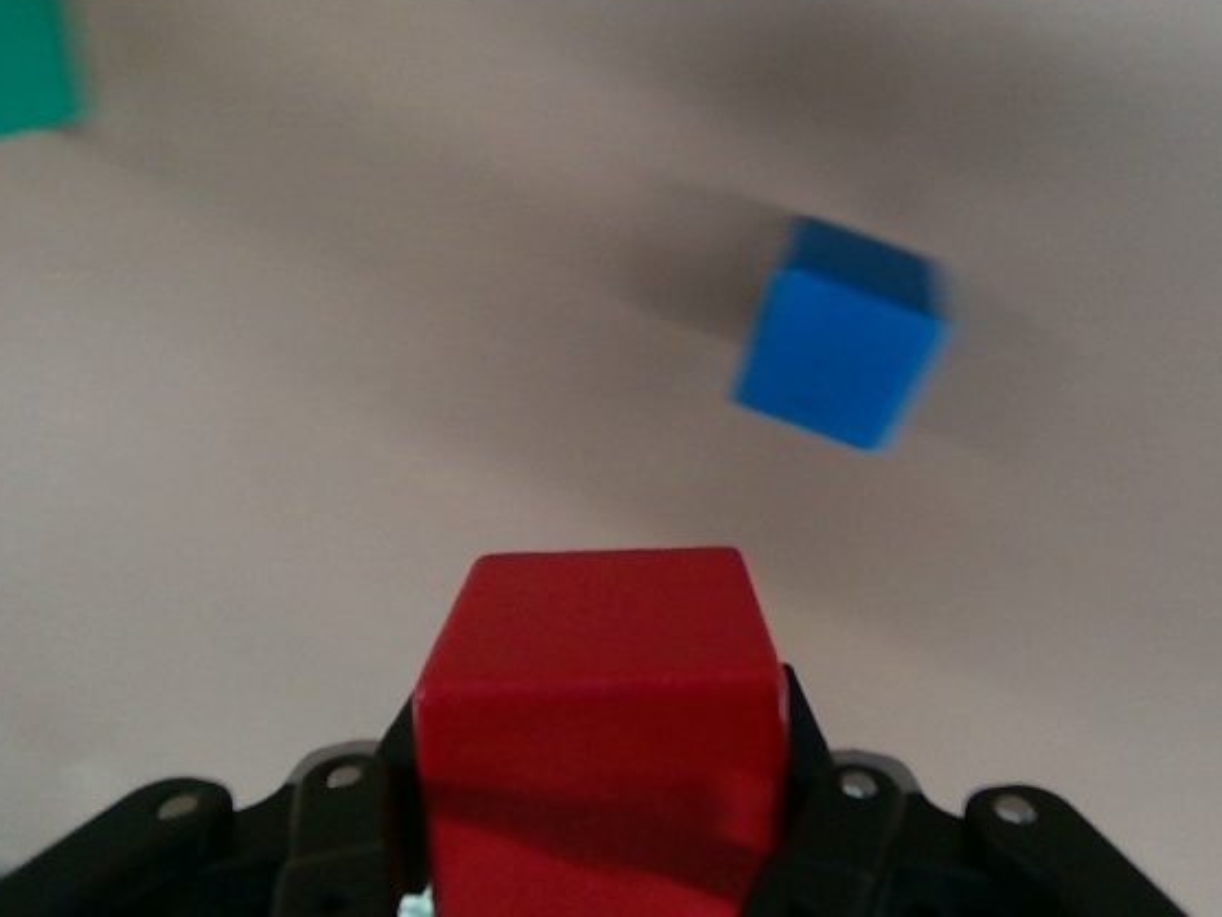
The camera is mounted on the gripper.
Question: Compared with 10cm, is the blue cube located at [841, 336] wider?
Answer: No

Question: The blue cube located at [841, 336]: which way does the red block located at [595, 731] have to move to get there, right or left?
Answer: right

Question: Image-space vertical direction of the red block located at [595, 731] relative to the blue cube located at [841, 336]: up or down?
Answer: down

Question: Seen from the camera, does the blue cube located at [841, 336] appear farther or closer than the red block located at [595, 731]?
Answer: farther

